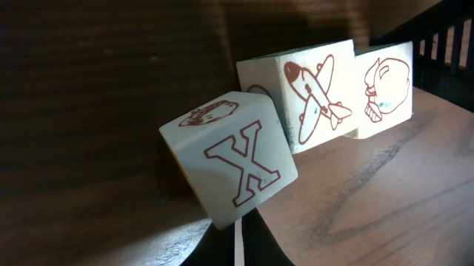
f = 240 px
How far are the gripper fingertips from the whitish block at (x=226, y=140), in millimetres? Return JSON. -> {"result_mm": 43}
